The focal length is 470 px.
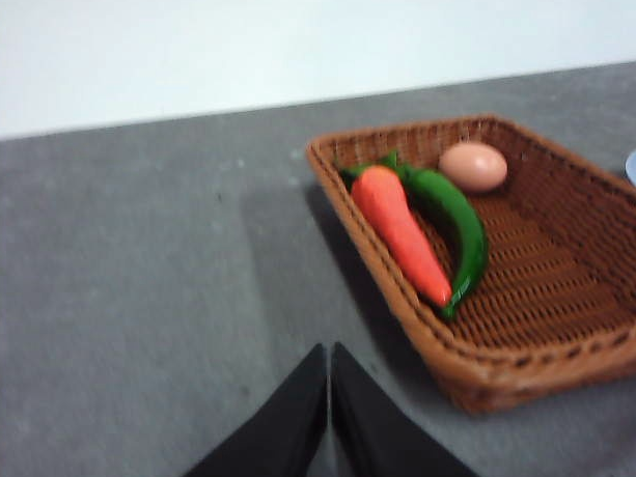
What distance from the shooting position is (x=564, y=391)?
25.1 cm

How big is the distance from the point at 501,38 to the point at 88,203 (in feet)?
2.198

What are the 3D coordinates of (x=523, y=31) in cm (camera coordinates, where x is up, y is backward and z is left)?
(33.9, -77.2, -33.7)

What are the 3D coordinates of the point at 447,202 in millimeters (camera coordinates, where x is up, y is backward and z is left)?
(27, -352, -97)

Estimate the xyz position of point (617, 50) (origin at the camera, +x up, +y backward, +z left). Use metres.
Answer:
(0.336, -0.833, -0.534)

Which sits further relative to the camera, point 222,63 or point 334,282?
point 222,63

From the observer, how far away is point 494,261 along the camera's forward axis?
33.6 centimetres

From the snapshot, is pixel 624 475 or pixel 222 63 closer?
pixel 624 475

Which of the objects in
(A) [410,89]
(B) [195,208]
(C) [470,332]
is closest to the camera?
(C) [470,332]

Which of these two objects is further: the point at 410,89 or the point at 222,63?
the point at 410,89

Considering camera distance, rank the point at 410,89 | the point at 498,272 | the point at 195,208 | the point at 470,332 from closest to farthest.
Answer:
the point at 470,332 → the point at 498,272 → the point at 195,208 → the point at 410,89

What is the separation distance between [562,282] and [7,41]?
27.38 inches

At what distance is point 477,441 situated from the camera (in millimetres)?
231

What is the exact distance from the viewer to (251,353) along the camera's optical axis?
0.291 m

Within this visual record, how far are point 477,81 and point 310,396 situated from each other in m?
0.805

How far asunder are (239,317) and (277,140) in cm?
33.6

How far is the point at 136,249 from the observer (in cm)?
40.0

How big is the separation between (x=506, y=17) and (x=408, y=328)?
0.716m

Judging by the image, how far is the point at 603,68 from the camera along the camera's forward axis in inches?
32.04

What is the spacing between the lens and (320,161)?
1.244 feet

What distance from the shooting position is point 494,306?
0.972 ft

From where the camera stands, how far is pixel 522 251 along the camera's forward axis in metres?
0.345
